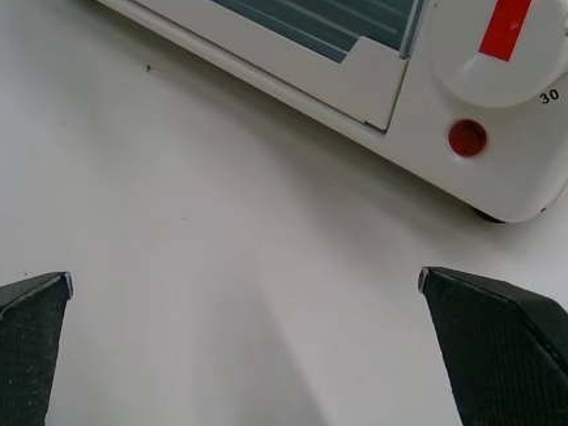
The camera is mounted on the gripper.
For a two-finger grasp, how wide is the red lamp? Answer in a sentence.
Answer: Edge to edge, the red lamp spans 1.2 cm.
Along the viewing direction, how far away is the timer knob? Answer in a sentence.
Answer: From where the picture was taken, the timer knob is about 13.1 cm away.
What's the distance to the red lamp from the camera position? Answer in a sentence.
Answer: The distance between the lens and the red lamp is 16.4 cm.
